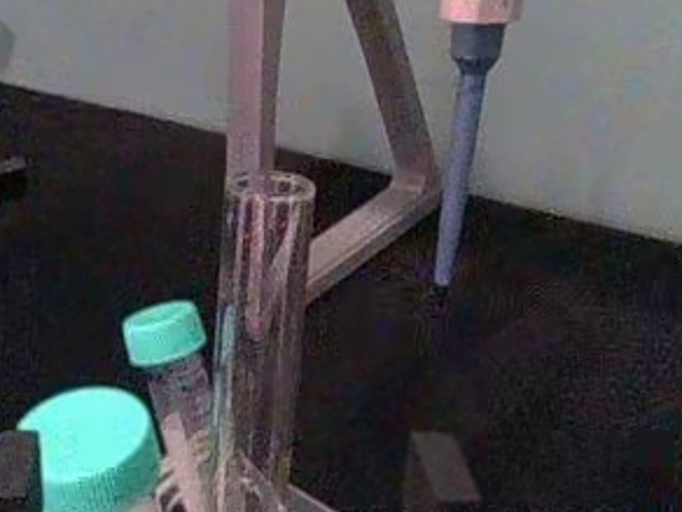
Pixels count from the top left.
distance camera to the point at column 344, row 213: 55.9 cm
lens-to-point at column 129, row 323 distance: 24.9 cm
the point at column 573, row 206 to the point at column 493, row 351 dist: 13.0 cm
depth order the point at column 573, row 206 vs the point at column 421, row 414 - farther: The point at column 573, row 206
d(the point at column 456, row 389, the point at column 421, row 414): 2.1 cm
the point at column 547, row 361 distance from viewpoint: 42.1 cm
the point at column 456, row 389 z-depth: 41.1 cm
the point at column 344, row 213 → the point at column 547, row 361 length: 17.6 cm
